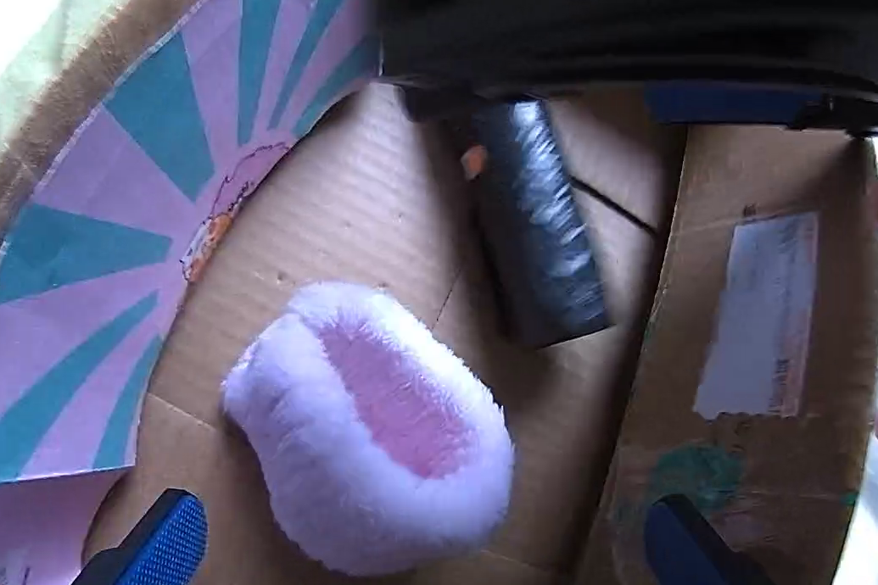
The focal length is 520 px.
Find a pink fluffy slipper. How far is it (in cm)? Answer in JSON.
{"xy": [377, 508], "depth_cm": 11.8}
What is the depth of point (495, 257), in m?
0.166
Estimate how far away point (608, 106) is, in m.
0.194
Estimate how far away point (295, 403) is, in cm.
12.4
